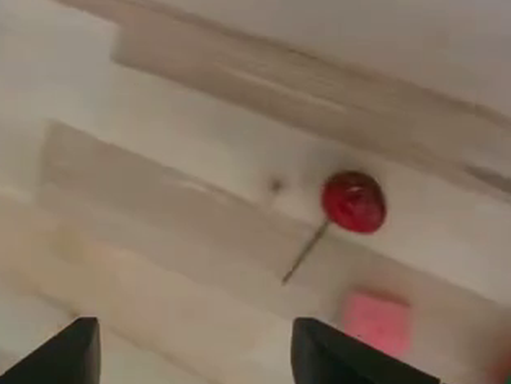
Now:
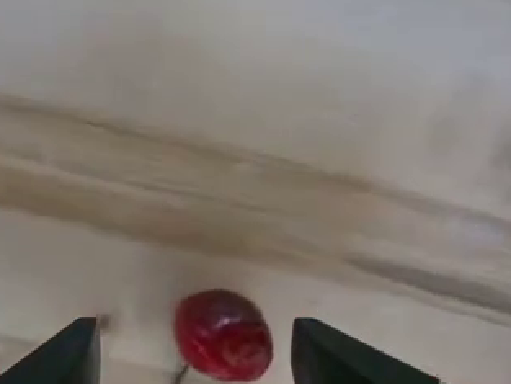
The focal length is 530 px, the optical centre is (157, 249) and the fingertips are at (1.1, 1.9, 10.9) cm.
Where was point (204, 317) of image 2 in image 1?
[343, 187]
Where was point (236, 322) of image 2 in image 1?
[364, 192]
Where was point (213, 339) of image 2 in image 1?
[347, 205]
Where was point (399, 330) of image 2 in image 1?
[491, 228]
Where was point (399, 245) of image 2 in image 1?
[504, 161]
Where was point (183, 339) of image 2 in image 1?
[327, 203]
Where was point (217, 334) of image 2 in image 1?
[350, 202]
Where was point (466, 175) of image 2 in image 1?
out of view
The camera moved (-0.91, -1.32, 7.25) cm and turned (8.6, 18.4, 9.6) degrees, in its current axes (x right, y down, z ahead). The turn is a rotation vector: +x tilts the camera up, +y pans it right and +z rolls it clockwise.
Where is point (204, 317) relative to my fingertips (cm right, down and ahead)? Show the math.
Same point in image 1: (343, 187)
Lens distortion: small
With the camera's turn undone = (343, 187) rotated by (-8.6, -18.4, -9.6) degrees = (160, 254)
Shift in y = 254 - 317 = -63 px
Pixels from centre = 254 - 249 = 5 px
Depth = (focal length * move down - pixels from centre * move ahead) / shift = (530 * (-1.32) - 5 * 7.25) / (-63) = (-699.6 - 36.25) / (-63) = -735.85 / (-63) = 11.7 cm
Right of the camera = (x - centre x) * depth / focal length = (204 - 157) * 11.7 / 530 = 1.0 cm
Down from the camera = (y - centre y) * depth / focal length = (317 - 249) * 11.7 / 530 = 1.5 cm
From the fingertips = (right, down, depth) - fingertips = (1.0, 1.5, 11.7) - (1.1, 1.9, 10.9) = (-0.1, -0.4, 0.8) cm
Would closing now pinch that exact spot? maybe
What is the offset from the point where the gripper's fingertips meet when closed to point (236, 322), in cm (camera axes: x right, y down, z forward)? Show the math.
Same point in image 1: (364, 192)
Lens distortion: small
With the camera's turn undone = (364, 192) rotated by (-8.6, -18.4, -9.6) degrees = (179, 256)
Shift in y = 256 - 322 = -66 px
Pixels from centre = 256 - 249 = 7 px
Depth = (focal length * move down - pixels from centre * move ahead) / shift = (530 * (-1.32) - 7 * 7.25) / (-66) = (-699.6 - 50.75) / (-66) = -750.35 / (-66) = 11.4 cm
Right of the camera = (x - centre x) * depth / focal length = (236 - 157) * 11.4 / 530 = 1.7 cm
Down from the camera = (y - centre y) * depth / focal length = (322 - 249) * 11.4 / 530 = 1.6 cm
From the fingertips = (right, down, depth) - fingertips = (1.7, 1.6, 11.4) - (1.1, 1.9, 10.9) = (0.6, -0.3, 0.5) cm
Would closing now pinch that exact spot? maybe
